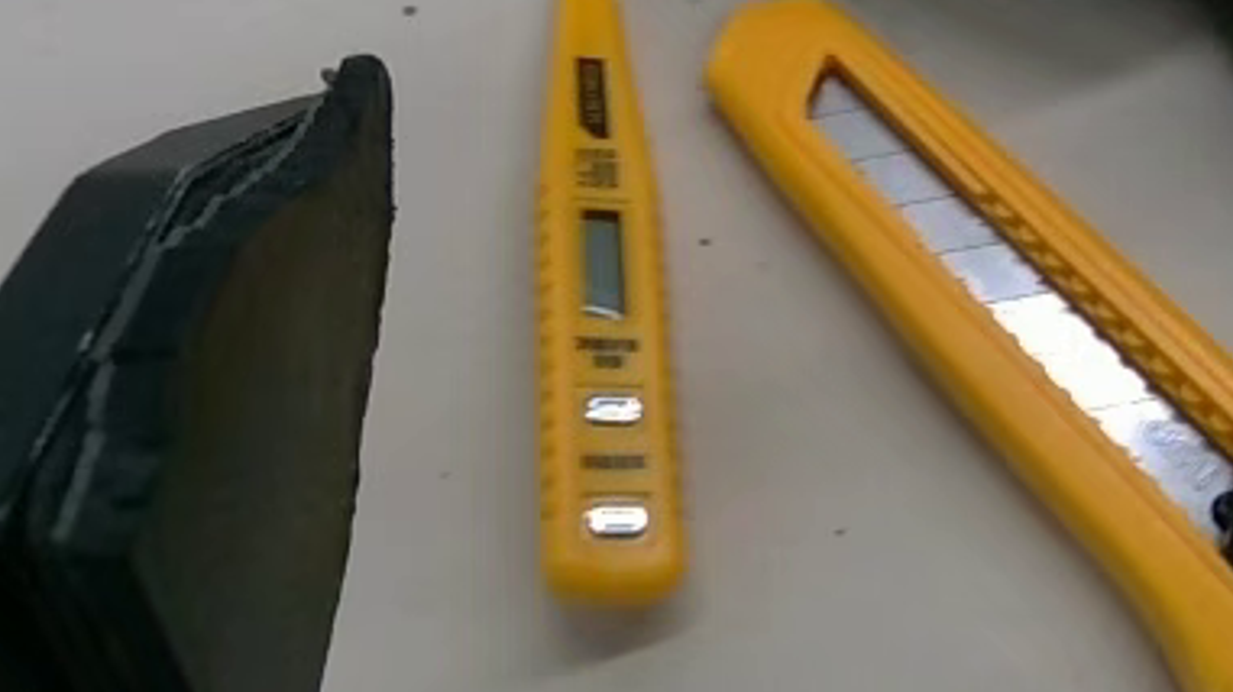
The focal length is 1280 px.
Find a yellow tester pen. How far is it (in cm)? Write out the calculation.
Pixel: (606, 402)
Endpoints: (537, 237), (657, 235)
Size in the image = sqrt((657 - 537)^2 + (237 - 235)^2) = 120 px
Physical size: about 1.8 cm
Depth = focal length * physical size / size in the image = 1280 * 1.8 / 120 = 19.2 cm
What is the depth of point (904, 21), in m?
0.207
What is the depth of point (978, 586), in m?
0.160
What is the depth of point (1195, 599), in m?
0.151
